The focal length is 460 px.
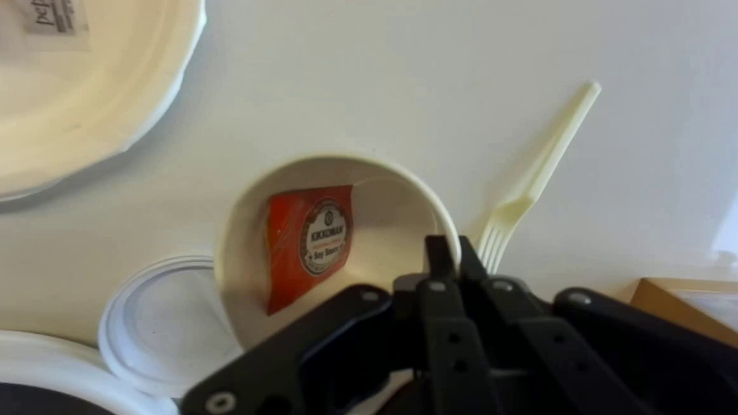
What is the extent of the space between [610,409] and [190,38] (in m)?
0.212

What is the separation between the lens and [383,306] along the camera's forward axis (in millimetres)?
117

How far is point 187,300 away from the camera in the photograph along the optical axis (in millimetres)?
267

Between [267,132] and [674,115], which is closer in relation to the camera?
[267,132]

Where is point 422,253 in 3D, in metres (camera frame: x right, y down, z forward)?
(0.022, 0.019, 0.188)

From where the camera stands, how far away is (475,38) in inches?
11.05

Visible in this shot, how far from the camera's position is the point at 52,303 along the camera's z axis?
0.248m

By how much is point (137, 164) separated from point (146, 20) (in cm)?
7.1

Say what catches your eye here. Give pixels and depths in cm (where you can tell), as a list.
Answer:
- red soy sauce packet (314, 242)
- pale fork (536, 181): 32.5 cm
- coffee cup (387, 220)

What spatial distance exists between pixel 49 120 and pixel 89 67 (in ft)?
0.101

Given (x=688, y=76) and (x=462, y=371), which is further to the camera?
(x=688, y=76)

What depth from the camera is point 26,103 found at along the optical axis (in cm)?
21.1

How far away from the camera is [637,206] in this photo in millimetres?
376

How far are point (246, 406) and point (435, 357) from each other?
37 millimetres

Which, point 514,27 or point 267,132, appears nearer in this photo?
point 267,132

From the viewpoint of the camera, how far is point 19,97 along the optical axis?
0.210 m

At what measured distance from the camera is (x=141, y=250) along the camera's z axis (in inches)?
10.05

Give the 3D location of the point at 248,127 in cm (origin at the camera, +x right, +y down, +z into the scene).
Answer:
(-6.6, -4.4, 25.3)
